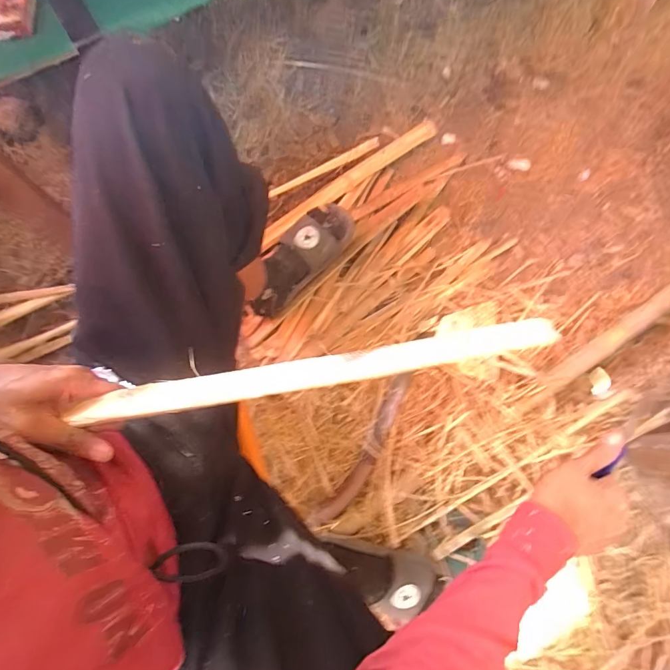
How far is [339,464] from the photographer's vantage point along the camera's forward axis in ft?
2.34

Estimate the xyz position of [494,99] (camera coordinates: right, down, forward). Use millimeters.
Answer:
(387, -554, 988)

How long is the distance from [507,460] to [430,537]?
7.53 inches

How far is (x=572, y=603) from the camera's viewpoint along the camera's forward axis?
23.36 inches

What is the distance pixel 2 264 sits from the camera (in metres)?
0.86

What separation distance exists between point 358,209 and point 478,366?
41.9 cm

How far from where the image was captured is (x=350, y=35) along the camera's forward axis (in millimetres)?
1049

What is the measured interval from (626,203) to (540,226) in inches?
8.09

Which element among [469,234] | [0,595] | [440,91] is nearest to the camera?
[0,595]

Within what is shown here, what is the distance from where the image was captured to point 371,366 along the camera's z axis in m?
0.29

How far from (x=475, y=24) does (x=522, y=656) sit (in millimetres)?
1414

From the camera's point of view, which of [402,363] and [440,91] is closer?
[402,363]

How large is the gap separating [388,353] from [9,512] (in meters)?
0.24

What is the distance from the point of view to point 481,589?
29.3 centimetres

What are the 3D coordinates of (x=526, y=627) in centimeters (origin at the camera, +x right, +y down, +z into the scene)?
(32.6, 49.8, 59.6)

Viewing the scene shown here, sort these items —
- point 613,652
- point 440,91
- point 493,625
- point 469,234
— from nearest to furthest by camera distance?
point 493,625 → point 613,652 → point 469,234 → point 440,91

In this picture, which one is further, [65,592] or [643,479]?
[643,479]

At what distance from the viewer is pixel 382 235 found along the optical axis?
0.87 m

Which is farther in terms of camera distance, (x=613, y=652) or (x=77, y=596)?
(x=613, y=652)

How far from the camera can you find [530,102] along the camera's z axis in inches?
39.89

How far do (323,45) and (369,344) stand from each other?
80.3 centimetres

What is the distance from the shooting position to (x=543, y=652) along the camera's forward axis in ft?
1.86

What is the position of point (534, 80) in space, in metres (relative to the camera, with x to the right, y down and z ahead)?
(0.500, -0.622, 1.026)
